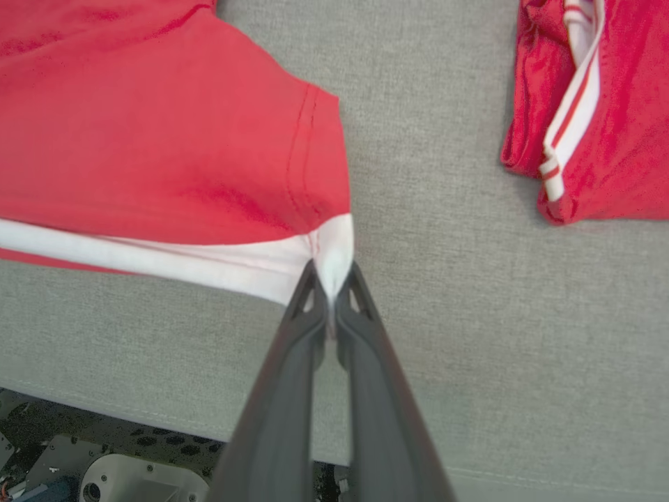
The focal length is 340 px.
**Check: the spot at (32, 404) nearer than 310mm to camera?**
yes

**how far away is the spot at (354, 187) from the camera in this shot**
194mm

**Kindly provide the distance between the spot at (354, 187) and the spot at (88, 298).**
175mm

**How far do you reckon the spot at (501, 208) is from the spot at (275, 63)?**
155mm

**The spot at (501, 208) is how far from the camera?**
189mm

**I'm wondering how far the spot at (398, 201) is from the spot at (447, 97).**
68mm

